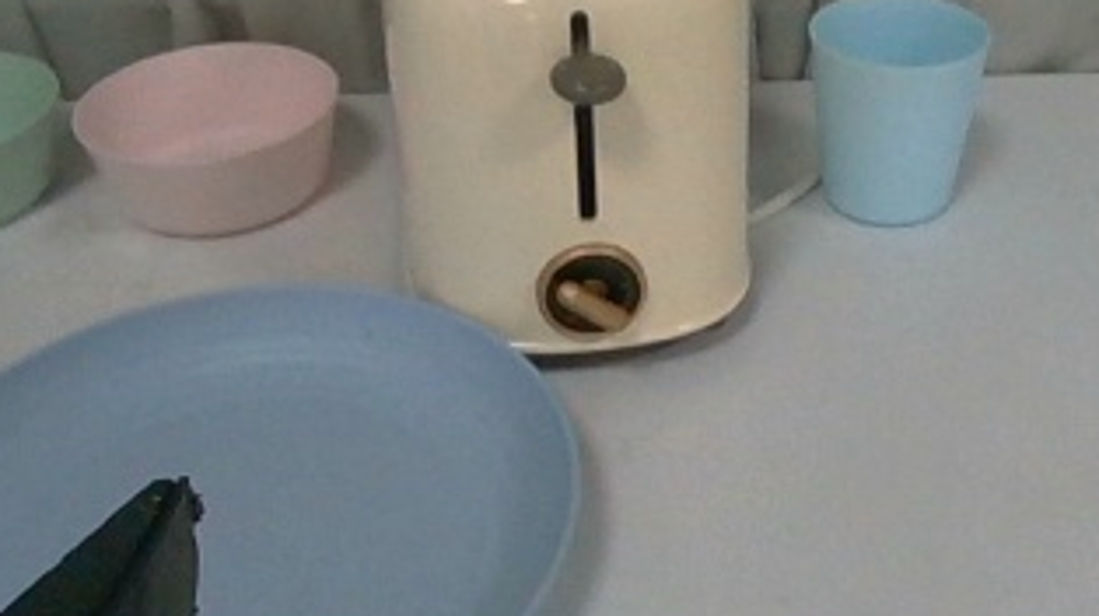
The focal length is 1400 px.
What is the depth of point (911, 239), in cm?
60.4
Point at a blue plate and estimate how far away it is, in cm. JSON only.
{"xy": [379, 463], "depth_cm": 47.9}
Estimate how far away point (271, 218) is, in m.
0.62
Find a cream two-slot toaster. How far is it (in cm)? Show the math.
Pixel: (568, 54)
Edge pixels: (390, 77), (747, 77)
Size in pixels = 747 − 390 = 357 px
Physical size ≈ 12.5 cm
Depth = focal length × physical size ÷ size in pixels = 1400 × 12.5 ÷ 357 = 49.0 cm
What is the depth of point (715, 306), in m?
0.53
